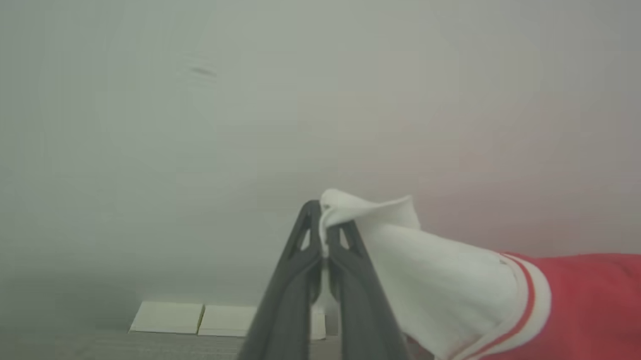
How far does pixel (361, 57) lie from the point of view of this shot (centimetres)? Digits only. 23.9
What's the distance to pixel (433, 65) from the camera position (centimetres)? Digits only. 23.8
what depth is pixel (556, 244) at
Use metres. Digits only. 0.341
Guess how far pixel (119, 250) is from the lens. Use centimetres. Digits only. 38.2
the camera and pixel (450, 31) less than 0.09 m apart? No
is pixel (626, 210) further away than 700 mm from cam No
